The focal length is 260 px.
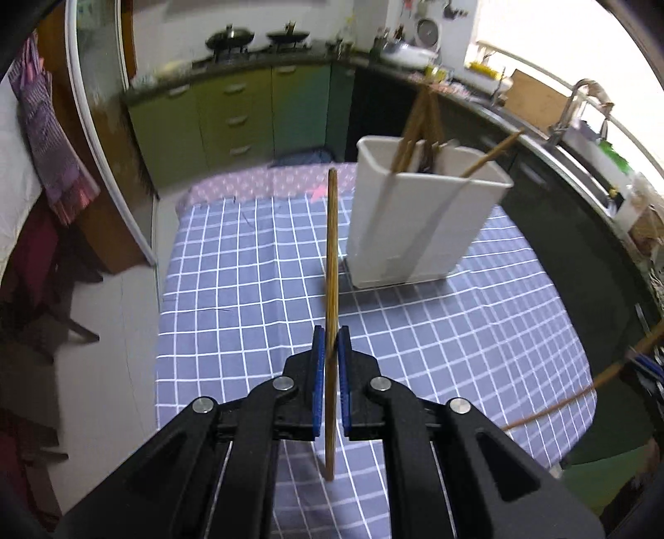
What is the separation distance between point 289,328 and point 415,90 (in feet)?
3.647

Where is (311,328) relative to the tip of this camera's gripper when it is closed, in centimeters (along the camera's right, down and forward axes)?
(-1.8, 2.6, 13.4)

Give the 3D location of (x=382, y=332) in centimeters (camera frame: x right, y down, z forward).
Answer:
(5.7, 6.5, 26.7)

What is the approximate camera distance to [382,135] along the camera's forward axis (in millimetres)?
1198

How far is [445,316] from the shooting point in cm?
28.2

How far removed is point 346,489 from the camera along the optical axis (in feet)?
0.550

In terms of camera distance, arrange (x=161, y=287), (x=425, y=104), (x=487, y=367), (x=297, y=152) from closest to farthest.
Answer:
(x=425, y=104) → (x=487, y=367) → (x=161, y=287) → (x=297, y=152)

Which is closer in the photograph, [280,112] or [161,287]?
[161,287]

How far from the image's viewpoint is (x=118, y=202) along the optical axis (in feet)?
2.547

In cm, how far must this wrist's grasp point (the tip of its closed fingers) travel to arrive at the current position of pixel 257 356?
14.1

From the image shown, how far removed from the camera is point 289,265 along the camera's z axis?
1.017ft

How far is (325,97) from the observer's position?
1441mm

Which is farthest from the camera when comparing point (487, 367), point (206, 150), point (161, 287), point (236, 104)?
point (206, 150)

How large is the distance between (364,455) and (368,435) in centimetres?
17.1

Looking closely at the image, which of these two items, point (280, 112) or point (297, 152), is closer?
point (280, 112)

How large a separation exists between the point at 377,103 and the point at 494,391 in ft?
4.399

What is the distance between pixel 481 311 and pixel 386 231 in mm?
183

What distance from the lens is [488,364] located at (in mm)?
245

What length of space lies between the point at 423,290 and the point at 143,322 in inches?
47.66

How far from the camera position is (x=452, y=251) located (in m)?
0.261

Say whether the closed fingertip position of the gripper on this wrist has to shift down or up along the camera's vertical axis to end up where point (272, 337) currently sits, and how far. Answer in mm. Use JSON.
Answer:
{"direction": "down", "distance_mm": 34}

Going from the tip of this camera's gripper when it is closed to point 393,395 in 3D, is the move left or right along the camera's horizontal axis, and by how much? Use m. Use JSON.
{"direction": "right", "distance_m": 0.021}

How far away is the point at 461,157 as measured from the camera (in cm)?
22.1

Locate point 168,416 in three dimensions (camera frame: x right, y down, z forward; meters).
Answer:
(-0.162, 0.145, 0.189)

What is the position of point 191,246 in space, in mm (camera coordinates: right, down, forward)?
(-192, -35, 318)

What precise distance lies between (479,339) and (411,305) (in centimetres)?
9.8

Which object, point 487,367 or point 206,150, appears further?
point 206,150
